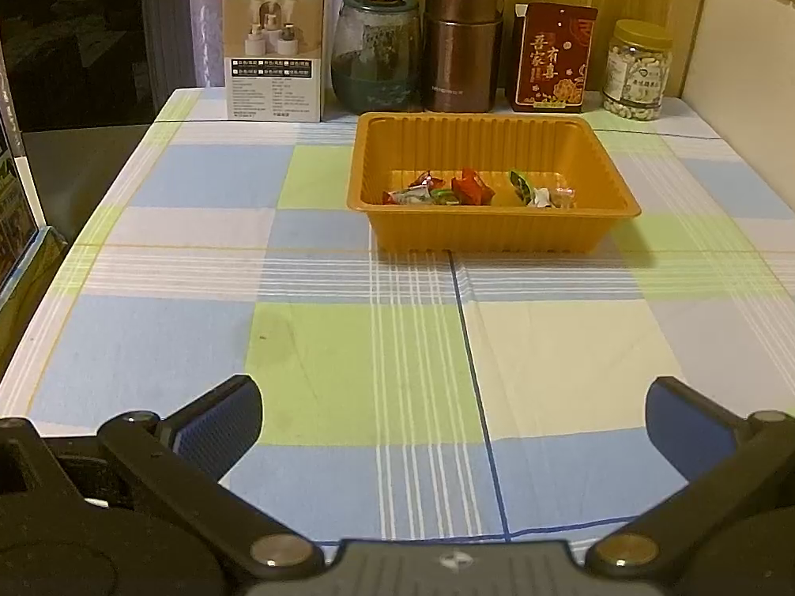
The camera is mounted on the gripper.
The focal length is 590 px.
Is the orange plastic tray near column 397, row 145 too wide for the jaws at an opening of 100 mm?
yes
Pick the orange plastic tray near column 397, row 145 as your reference: is the white box near column 274, row 17 to the left or to the right in the frame?
left
in this photo, which way does the white box near column 274, row 17 have to slide to end up at the brown canister: right or left?
right
Up or down in the image: which way must the white box near column 274, row 17 move to reach the orange plastic tray near column 397, row 145?
down
